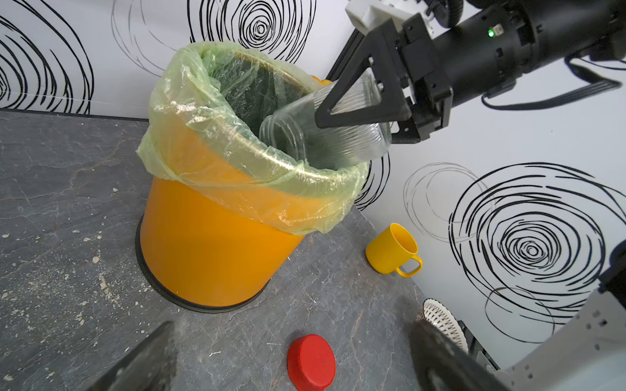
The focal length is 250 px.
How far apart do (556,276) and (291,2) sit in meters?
0.81

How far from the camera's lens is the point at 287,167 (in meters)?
0.20

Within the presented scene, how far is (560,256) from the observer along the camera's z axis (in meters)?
0.56

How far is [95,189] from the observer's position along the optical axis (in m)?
0.36

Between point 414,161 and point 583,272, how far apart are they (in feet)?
1.27

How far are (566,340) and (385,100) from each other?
1.095 feet

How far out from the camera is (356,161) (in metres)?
0.26

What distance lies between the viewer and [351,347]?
0.46m

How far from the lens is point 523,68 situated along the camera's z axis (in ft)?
0.63

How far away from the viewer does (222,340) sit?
1.119 ft

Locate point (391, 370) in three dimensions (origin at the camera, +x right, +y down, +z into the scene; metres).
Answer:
(0.141, 0.296, 0.473)

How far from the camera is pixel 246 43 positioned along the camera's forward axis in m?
0.58

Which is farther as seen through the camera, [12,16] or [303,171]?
[12,16]

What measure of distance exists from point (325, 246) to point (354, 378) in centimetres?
23.8

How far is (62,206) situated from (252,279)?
0.29m

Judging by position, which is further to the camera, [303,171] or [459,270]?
[459,270]

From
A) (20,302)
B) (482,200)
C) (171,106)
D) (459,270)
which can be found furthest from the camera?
(459,270)

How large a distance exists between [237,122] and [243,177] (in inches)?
1.66

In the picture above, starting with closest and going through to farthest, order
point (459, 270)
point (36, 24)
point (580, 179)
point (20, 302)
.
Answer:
point (20, 302)
point (36, 24)
point (580, 179)
point (459, 270)

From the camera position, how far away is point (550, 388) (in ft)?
1.00

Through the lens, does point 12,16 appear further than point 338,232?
No

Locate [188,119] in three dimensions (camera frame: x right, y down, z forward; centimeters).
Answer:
(-9.9, -5.7, 18.8)

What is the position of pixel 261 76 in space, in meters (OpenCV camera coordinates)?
(-0.076, -0.160, 0.348)
